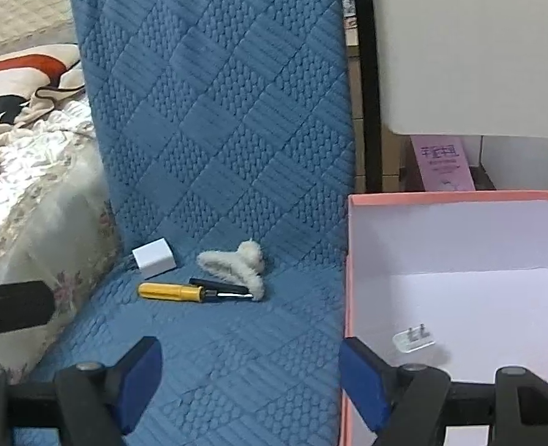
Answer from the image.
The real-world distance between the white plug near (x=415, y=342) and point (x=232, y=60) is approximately 36.2 centimeters.
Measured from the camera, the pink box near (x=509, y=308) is 45.4 centimeters away.
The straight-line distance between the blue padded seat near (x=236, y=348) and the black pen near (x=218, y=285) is 9.3 centimeters.
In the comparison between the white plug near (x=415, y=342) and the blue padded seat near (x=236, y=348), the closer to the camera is the white plug.
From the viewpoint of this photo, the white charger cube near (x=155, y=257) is 60.4 centimeters away.
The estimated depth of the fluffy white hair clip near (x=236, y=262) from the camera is 55.7 centimeters.
